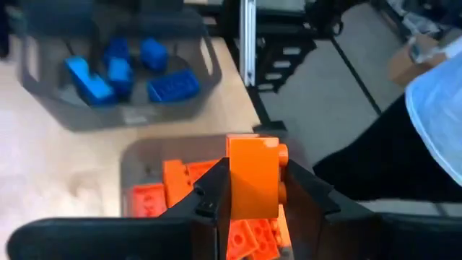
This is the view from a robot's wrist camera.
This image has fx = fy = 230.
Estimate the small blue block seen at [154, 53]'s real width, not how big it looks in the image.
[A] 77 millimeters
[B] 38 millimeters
B
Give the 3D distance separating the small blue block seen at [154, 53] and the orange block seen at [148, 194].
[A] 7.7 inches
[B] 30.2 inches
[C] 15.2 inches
A
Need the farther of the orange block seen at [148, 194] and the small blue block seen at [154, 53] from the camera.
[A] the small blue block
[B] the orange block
A
